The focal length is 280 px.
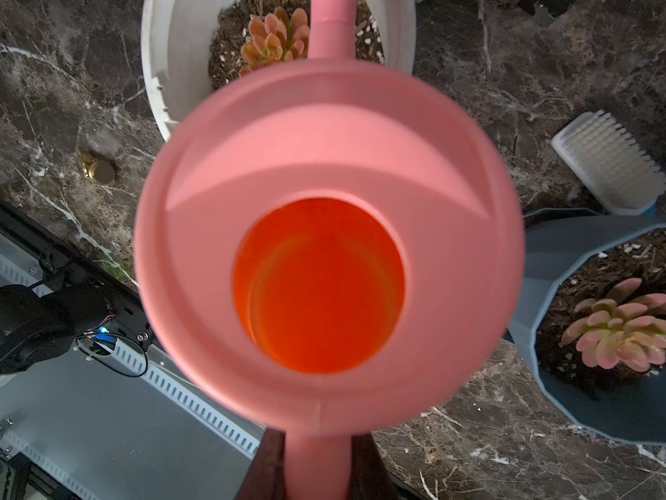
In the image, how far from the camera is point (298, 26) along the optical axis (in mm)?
188

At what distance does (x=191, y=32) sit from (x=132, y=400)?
523 mm

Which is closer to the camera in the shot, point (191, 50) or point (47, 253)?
point (191, 50)

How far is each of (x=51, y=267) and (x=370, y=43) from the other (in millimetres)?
529

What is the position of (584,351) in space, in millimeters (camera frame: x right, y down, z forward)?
(187, 70, 221)

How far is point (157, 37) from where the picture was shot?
0.561 feet

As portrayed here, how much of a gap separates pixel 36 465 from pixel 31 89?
0.709 meters

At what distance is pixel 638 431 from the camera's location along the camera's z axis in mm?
202

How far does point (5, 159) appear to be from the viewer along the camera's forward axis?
1.267ft

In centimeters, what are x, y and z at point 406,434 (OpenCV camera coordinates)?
(9.7, 22.8, 37.3)

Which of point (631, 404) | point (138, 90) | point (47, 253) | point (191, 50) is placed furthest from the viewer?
point (47, 253)

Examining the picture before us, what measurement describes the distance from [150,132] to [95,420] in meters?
0.500

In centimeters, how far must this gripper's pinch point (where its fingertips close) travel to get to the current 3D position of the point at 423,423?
33.6

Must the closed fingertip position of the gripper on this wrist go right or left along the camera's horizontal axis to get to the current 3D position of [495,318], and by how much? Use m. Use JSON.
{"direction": "right", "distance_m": 0.040}

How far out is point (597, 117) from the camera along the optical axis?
0.244 m

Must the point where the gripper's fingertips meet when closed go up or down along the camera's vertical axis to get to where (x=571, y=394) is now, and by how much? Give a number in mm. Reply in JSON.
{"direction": "down", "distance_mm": 49}

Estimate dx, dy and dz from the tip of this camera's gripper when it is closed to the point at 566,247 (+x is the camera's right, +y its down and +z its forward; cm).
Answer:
(16.1, -5.4, 10.4)

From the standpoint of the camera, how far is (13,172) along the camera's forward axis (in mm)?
389

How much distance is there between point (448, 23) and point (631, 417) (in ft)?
1.063

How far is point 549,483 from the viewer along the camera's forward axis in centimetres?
35.4

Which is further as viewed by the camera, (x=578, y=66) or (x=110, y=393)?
(x=110, y=393)

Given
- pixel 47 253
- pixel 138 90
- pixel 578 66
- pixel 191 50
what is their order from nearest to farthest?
pixel 191 50 → pixel 578 66 → pixel 138 90 → pixel 47 253

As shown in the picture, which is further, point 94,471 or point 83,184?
point 94,471

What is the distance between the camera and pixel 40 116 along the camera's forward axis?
359 mm

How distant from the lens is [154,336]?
409mm

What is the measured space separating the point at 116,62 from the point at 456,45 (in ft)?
1.247

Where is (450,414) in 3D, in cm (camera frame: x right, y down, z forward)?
(14.5, 19.2, 35.5)
